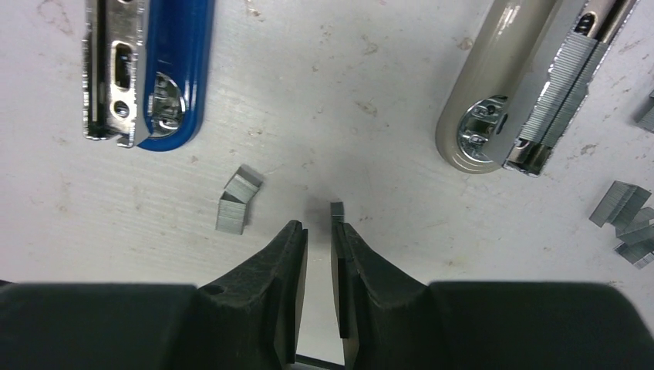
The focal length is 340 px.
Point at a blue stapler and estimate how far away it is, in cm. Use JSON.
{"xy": [146, 45], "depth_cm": 10.5}
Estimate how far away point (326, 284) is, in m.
0.184
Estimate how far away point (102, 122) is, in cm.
10.8
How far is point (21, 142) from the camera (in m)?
0.145
